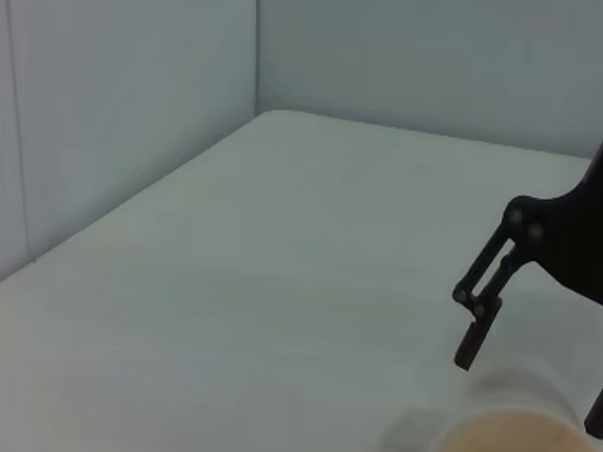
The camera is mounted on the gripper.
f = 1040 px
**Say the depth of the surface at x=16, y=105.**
The surface at x=16, y=105 sits about 62.4 cm away.

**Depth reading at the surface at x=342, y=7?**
Close to 92.0 cm.

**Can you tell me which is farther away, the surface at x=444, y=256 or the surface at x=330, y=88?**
It's the surface at x=330, y=88.

